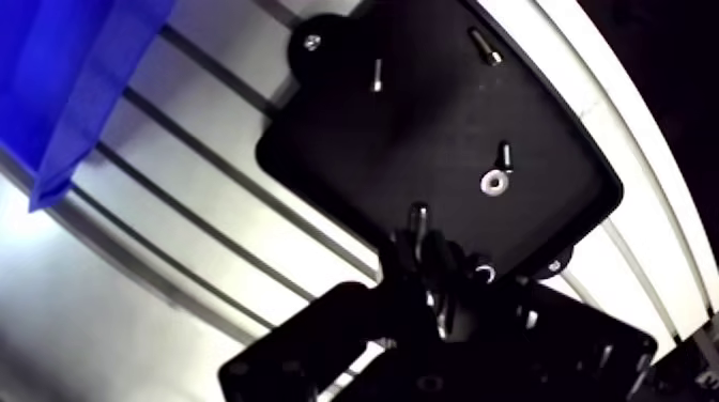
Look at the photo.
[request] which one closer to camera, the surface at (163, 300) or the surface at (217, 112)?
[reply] the surface at (217, 112)
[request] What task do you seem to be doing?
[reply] Picking up small hardware parts
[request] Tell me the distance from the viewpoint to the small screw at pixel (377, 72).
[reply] 21.1 centimetres
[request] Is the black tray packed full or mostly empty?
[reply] The black tray is mostly empty, with just a few small parts scattered on it.
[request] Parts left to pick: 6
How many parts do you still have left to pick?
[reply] I have 6 parts left to pick.
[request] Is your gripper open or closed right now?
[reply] Nearly or fully closed
